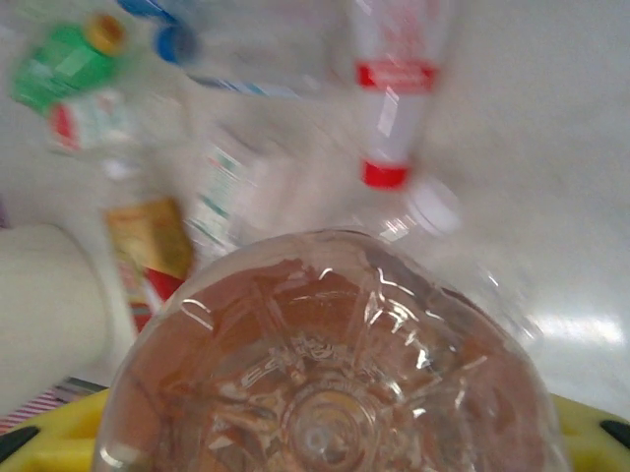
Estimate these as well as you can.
Operator: The red label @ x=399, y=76 is fixed. To meet it, should the yellow cap @ x=105, y=33 go farther from the camera or closer to the camera? Reply with one of those two words.
Robot: Closer
Operator: hey, in this photo is the red label on the left or right side of the yellow cap @ x=105, y=33?
Robot: Right
Operator: To put the bottle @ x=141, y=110 where the red label is, should it go right or left in the photo?
Robot: Right
Operator: Is the red label more than 0.03 meters wide from edge to edge?
Robot: No
Operator: If someone dragged the red label to the bottle, would that drag bring the object closer to the camera or farther from it?
Robot: Farther
Operator: Judging by the image, which way, down or up, should the yellow cap @ x=105, y=33 go to reach the bottle?
Robot: Down
